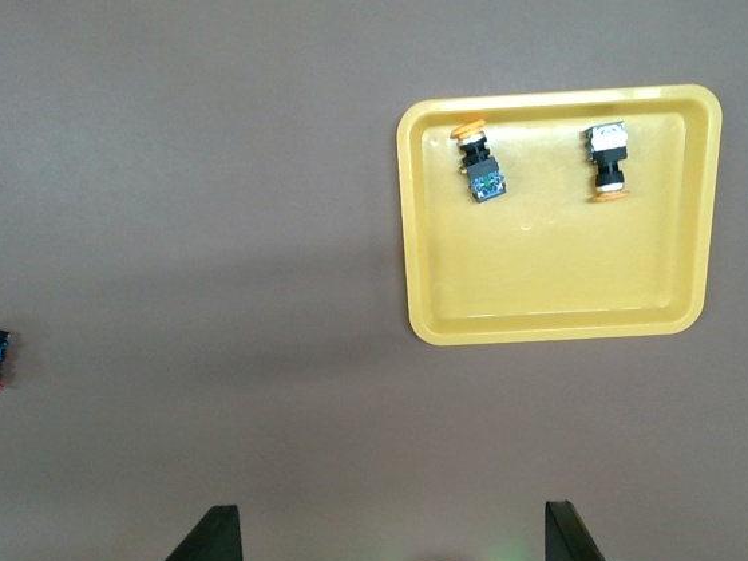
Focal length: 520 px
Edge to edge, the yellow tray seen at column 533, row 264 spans 33.2 cm.
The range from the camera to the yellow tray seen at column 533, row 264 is 59.7 cm.
